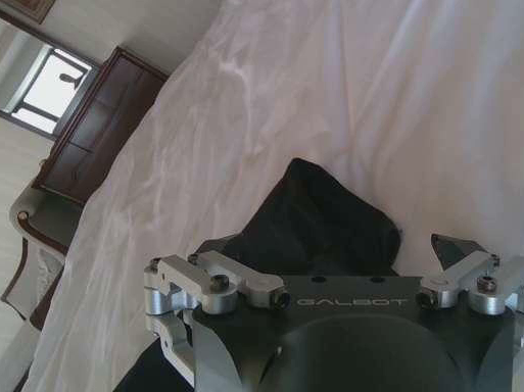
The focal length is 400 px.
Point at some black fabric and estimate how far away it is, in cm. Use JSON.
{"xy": [311, 228], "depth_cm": 30.6}
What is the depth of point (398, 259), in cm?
25.6
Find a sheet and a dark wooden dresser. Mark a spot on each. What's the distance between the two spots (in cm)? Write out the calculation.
Sheet: pixel (457, 65), depth: about 28.4 cm
Dark wooden dresser: pixel (125, 86), depth: about 282.6 cm
Gap across the image: about 153.0 cm
Depth gap = 282.6 - 28.4 = 254.2 cm
Straight-line distance = sqrt(gap across the image^2 + depth gap^2) = sqrt(153.0^2 + 254.2^2) = 296.7 cm
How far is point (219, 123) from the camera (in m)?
0.665
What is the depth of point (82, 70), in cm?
310.2
